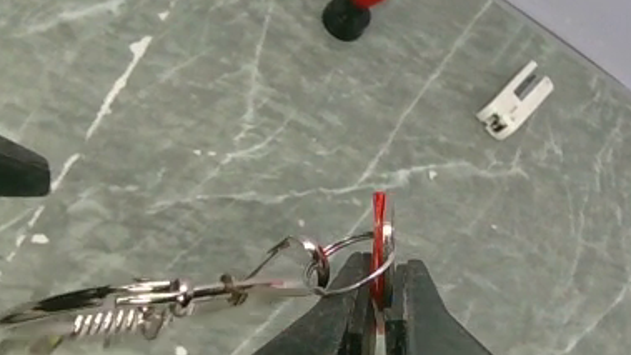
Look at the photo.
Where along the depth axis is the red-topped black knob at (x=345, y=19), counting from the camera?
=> About 57.9 centimetres.
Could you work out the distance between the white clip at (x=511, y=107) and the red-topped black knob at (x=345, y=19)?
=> About 18.3 centimetres.
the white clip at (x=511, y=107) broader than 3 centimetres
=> Yes.
